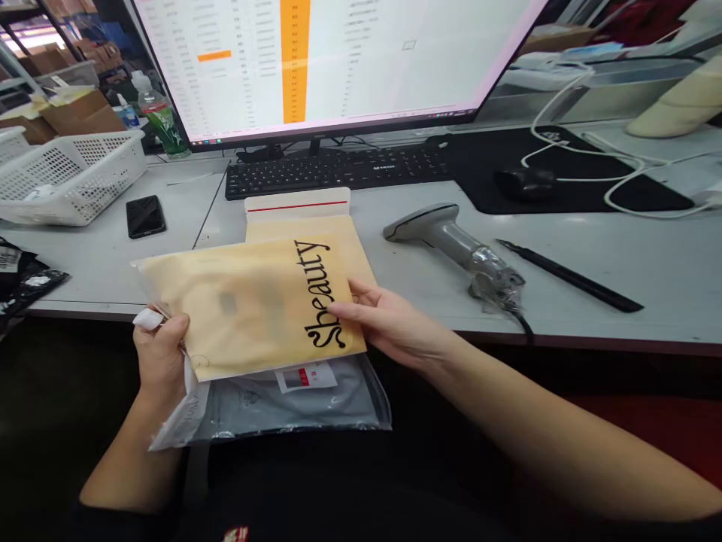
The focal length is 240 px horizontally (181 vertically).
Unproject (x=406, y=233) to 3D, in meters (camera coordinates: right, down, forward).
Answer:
(0.057, -0.070, 0.400)

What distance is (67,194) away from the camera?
0.27 metres

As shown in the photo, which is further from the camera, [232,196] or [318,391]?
[232,196]

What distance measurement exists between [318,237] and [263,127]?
0.38 metres

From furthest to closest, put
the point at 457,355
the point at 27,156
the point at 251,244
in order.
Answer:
the point at 27,156 → the point at 457,355 → the point at 251,244

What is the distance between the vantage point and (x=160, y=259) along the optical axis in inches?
7.04

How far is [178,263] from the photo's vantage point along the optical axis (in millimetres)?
187

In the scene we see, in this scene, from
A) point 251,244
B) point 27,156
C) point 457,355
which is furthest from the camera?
point 27,156

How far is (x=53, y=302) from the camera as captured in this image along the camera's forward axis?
0.724 feet

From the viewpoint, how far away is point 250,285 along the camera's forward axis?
221mm

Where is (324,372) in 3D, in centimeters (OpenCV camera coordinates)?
(-3.8, 15.0, 27.8)

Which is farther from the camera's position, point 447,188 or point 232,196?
point 447,188

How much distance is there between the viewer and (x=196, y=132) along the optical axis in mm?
383

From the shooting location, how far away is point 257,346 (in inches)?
8.71

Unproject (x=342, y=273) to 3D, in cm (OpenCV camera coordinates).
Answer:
(-1.9, 0.3, 27.3)

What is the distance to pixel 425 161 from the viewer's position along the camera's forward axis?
1.855 ft

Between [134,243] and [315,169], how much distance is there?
0.43 metres

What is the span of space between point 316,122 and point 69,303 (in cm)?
61.7

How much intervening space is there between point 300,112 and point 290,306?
0.47 meters

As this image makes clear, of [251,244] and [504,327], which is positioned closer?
[251,244]

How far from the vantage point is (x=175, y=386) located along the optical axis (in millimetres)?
186

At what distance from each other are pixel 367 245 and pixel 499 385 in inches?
10.07

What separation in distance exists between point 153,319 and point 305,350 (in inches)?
6.35
